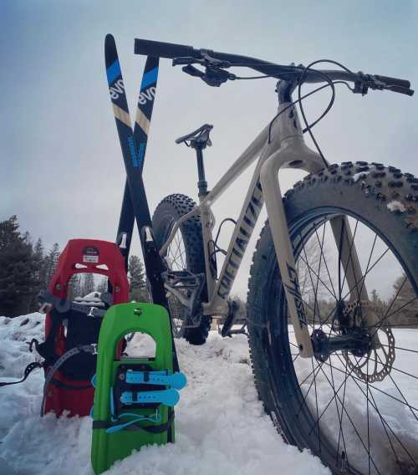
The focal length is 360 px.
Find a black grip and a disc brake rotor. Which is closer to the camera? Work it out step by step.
Black grip: pixel (163, 48), depth ≈ 82.8 cm
Disc brake rotor: pixel (375, 354), depth ≈ 73.6 cm
Depths: 73.6 < 82.8
Closer to the camera: disc brake rotor
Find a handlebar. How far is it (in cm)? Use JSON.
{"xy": [270, 66], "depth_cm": 89.2}
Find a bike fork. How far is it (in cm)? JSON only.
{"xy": [280, 228], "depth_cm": 83.2}
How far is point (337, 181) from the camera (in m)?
0.704
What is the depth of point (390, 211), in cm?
60.1
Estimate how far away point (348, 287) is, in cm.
82.5
